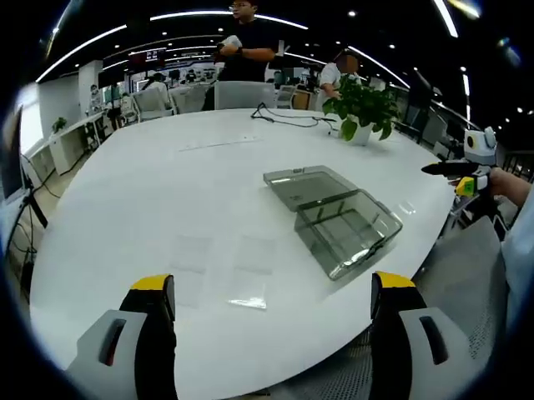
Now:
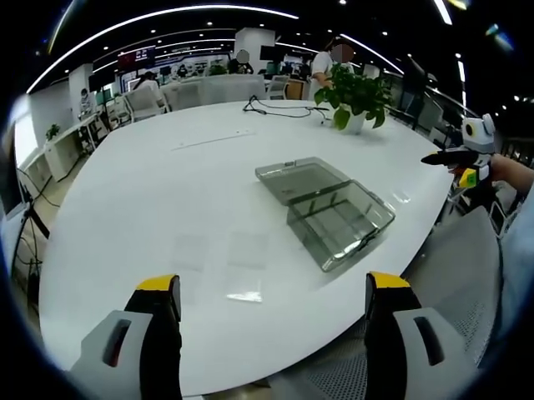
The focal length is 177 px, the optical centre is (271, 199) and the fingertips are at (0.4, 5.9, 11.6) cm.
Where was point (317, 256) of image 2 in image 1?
[325, 263]
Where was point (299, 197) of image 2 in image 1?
[308, 203]
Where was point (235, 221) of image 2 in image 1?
[241, 225]
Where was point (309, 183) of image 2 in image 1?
[318, 191]
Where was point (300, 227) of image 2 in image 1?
[309, 234]
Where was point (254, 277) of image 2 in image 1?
[258, 283]
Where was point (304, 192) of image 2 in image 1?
[312, 199]
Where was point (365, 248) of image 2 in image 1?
[373, 257]
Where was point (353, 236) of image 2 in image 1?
[360, 245]
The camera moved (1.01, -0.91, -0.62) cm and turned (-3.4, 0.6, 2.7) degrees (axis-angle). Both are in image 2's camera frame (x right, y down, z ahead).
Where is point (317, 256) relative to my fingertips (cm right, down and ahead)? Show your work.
Same point in image 1: (325, 263)
Lens distortion: small
Corrected for the turn = (325, 263) rotated by (3.4, -0.6, -2.7) degrees = (325, 249)
Parallax in x = 325 - 317 = 8 px, too small to triangulate
Depth ≈ 23.2 cm
Right of the camera ≈ 6.5 cm
Down from the camera ≈ 8.0 cm
From the fingertips = (right, down, depth) - fingertips = (6.5, 8.0, 23.2) - (0.4, 5.9, 11.6) = (6.1, 2.1, 11.6) cm
Would closing now pinch that exact spot? no
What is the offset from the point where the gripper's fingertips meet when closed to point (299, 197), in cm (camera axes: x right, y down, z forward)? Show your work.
Same point in image 1: (308, 203)
Lens distortion: small
Corrected for the turn = (308, 203) rotated by (3.4, -0.6, -2.7) degrees = (306, 191)
Parallax in x = 306 - 299 = 7 px, too small to triangulate
Depth ≈ 27.3 cm
Right of the camera ≈ 4.5 cm
Down from the camera ≈ -0.3 cm
From the fingertips = (right, down, depth) - fingertips = (4.5, -0.3, 27.3) - (0.4, 5.9, 11.6) = (4.1, -6.2, 15.7) cm
Would closing now pinch that exact spot? no
